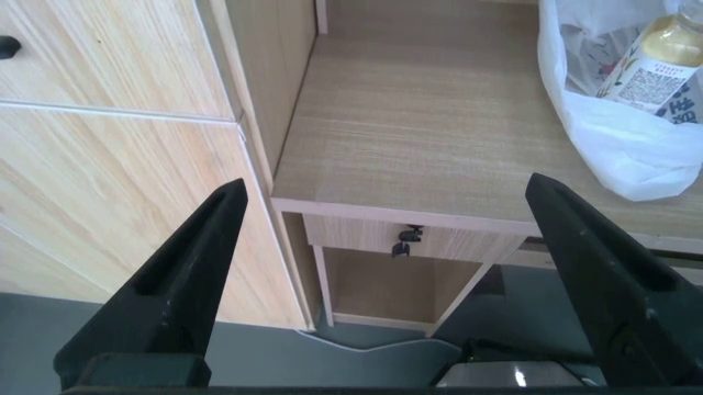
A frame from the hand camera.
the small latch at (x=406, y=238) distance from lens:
447mm.
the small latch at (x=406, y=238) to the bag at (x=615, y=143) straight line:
251mm.
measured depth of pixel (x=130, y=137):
351mm.
